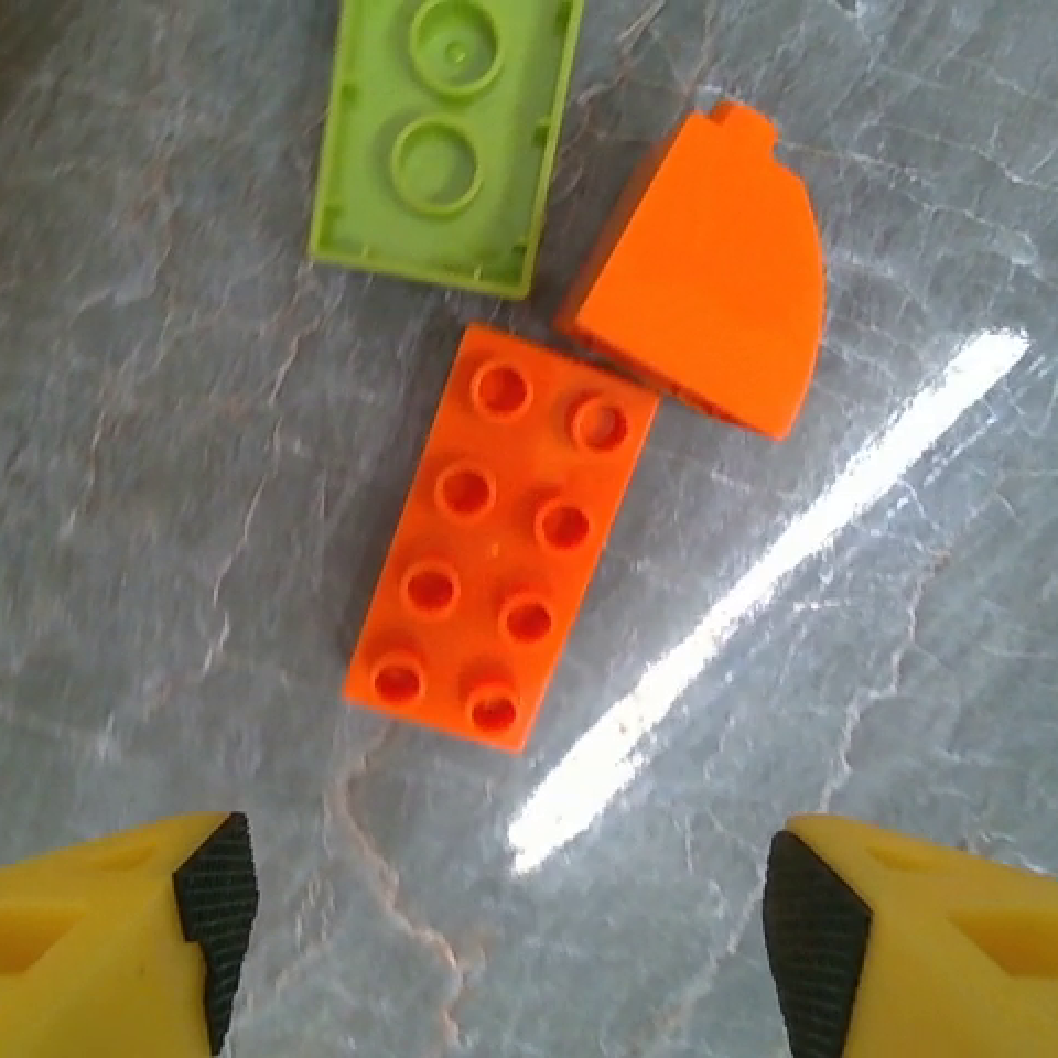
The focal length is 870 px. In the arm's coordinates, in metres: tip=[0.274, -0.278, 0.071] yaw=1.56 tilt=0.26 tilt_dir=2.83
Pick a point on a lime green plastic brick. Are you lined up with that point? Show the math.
Lime green plastic brick: pixel (448, 87)
Going straight down, the gripper lands at: (488, 695)
Offset right in the image ≈ -0.004 m
Offset up in the image ≈ 0.089 m
Image right, in the arm's axes = (cos(yaw), sin(yaw)) = (cos(1.56), sin(1.56)) = (0.011, 1.000)
Image up, in the arm's axes = (-sin(yaw), cos(yaw)) = (-1.000, 0.011)
Move = offset right × image right + offset up × image up = -0.004 × (0.011, 1.000) + 0.089 × (-1.000, 0.011) = (-0.089, -0.003) m
New position = tip + move = (0.274, -0.278) + (-0.089, -0.003) = (0.185, -0.281) m
Length of the move = √((-0.089)² + (-0.003)²) = 0.089 m
Lined up (within 0.02 m)? 0.089 ≥ 0.02, so no
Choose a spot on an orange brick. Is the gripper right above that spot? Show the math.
Orange brick: pixel (536, 441)
Going straight down, the gripper lands at: (488, 695)
Offset right in the image ≈ 0.009 m
Offset up in the image ≈ 0.040 m
Image right, in the arm's axes = (cos(yaw), sin(yaw)) = (cos(1.56), sin(1.56)) = (0.011, 1.000)
Image up, in the arm's axes = (-sin(yaw), cos(yaw)) = (-1.000, 0.011)
Move = offset right × image right + offset up × image up = 0.009 × (0.011, 1.000) + 0.040 × (-1.000, 0.011) = (-0.040, 0.009) m
New position = tip + move = (0.274, -0.278) + (-0.040, 0.009) = (0.234, -0.269) m
Length of the move = √((-0.040)² + 0.009²) = 0.041 m
Lined up (within 0.02 m)? 0.041 ≥ 0.02, so no
